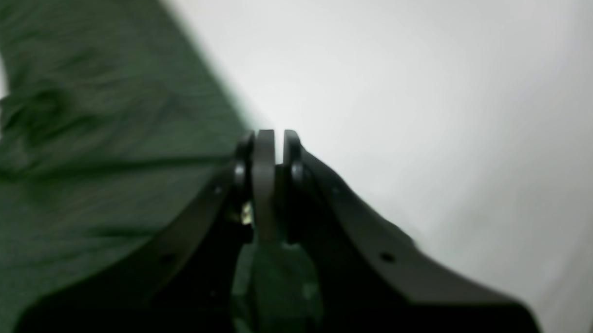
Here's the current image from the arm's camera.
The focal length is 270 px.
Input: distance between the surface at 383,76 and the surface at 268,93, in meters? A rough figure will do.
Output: 0.08 meters
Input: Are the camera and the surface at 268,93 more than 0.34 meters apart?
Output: no
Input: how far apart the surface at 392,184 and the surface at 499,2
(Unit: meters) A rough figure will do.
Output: 0.14 meters
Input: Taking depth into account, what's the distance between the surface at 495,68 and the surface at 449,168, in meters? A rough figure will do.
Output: 0.07 meters
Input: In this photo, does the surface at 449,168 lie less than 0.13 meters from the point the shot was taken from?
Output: no
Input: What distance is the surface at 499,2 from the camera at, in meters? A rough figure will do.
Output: 0.18 meters
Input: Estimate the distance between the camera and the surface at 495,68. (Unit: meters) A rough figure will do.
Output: 0.18 meters
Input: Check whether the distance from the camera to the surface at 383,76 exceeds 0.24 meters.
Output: no
